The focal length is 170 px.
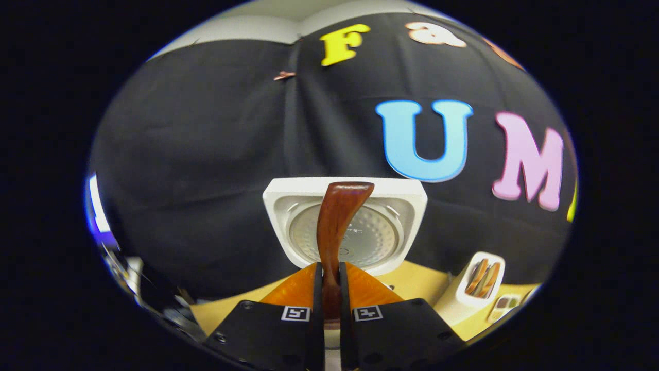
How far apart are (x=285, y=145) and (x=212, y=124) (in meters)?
0.440

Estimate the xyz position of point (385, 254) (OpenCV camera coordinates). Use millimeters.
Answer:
(101, 137, 272)

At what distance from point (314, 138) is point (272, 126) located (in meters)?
0.270

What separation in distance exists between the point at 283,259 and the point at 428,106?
3.897 ft

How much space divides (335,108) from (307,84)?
0.267 meters

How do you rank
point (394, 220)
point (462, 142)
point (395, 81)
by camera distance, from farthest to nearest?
point (395, 81) > point (462, 142) > point (394, 220)

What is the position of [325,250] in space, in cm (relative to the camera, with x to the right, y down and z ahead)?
(-0.4, 4.8, 10.6)

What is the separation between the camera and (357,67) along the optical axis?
505mm

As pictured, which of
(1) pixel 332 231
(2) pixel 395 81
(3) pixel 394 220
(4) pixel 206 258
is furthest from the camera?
(4) pixel 206 258

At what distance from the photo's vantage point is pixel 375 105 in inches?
21.02

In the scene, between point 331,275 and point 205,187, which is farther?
point 205,187

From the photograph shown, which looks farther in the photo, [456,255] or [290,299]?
[456,255]

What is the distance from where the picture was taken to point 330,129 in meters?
0.676

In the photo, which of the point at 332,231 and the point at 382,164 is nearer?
the point at 332,231

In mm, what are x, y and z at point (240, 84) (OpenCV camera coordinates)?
(-486, -638, 621)

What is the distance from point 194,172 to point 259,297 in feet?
2.464

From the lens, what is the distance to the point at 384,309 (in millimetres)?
57

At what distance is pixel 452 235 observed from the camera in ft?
1.504

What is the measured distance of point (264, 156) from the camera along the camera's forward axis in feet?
2.698

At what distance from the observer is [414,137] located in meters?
0.488

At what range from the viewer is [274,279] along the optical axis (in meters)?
0.984

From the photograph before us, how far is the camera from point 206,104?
57.2 cm

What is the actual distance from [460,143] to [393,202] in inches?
15.99
